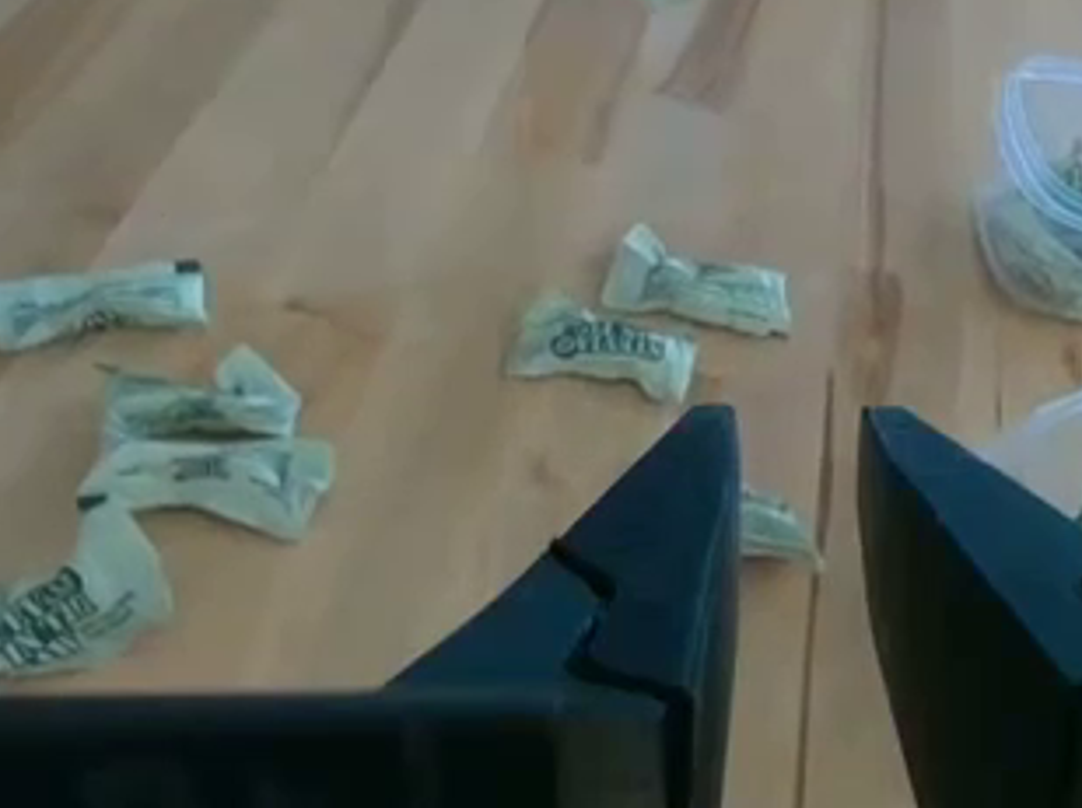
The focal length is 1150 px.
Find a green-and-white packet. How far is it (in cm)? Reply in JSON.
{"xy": [257, 484], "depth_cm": 28.2}
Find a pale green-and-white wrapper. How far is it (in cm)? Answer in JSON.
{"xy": [57, 624], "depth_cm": 25.1}
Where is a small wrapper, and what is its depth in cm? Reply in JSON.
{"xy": [33, 313], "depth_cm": 30.3}
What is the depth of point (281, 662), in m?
0.26
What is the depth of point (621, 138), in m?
0.41
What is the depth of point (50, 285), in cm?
31.2
